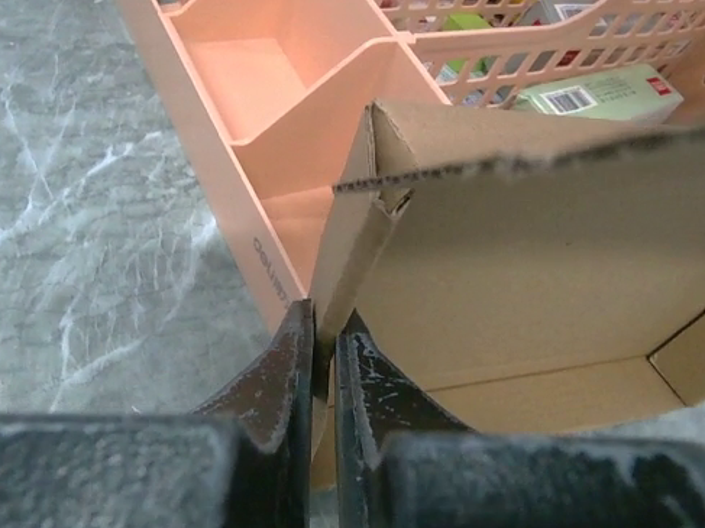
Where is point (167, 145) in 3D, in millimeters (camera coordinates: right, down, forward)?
(-87, -56, 262)

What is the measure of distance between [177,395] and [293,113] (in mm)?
114

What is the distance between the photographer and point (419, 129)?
0.123 m

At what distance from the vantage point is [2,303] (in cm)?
19.9

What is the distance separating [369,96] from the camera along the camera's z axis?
23.0cm

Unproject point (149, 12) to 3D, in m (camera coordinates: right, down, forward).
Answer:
(-0.094, -0.117, 0.255)

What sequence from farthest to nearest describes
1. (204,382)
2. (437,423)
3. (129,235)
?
(129,235)
(204,382)
(437,423)

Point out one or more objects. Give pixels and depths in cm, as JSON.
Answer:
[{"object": "green-and-white barcoded carton", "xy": [595, 94], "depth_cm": 29.2}]

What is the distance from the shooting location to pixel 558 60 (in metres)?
0.286

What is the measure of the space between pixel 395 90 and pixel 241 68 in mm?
90

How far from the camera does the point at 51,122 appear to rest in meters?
0.247

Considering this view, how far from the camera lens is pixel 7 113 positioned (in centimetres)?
24.2

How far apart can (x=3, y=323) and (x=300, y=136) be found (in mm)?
131

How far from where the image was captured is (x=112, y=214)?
233 millimetres

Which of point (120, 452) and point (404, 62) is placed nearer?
point (120, 452)

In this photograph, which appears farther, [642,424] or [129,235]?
[642,424]

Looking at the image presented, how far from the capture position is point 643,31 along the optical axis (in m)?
0.304

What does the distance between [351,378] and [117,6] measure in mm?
287
